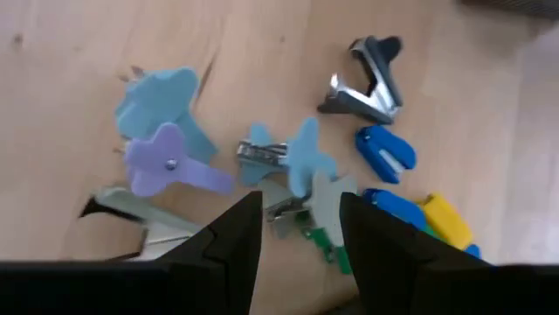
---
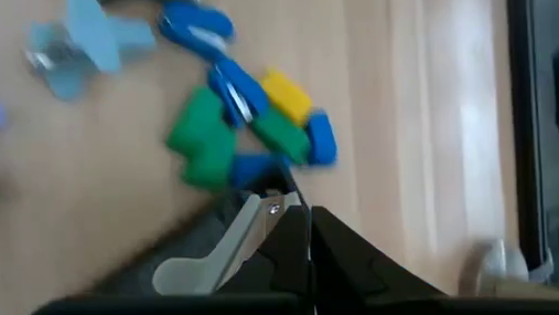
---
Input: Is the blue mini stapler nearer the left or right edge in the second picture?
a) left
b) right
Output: a) left
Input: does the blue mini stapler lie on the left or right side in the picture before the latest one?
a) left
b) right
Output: b) right
